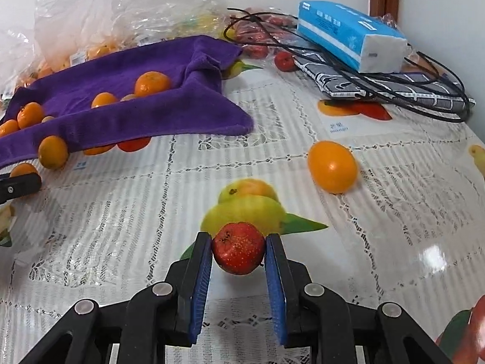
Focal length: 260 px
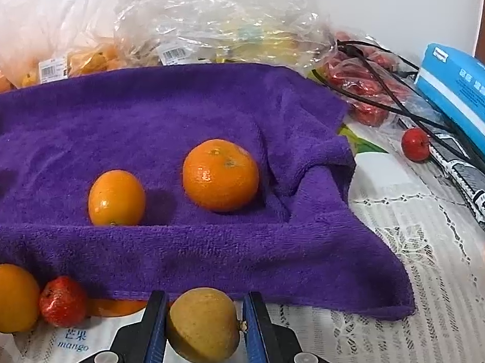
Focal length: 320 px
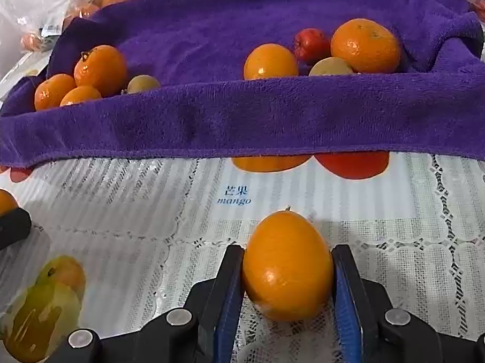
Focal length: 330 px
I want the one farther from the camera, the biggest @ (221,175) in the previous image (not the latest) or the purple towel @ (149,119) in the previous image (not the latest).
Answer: The purple towel
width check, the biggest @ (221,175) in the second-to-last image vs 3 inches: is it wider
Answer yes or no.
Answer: No
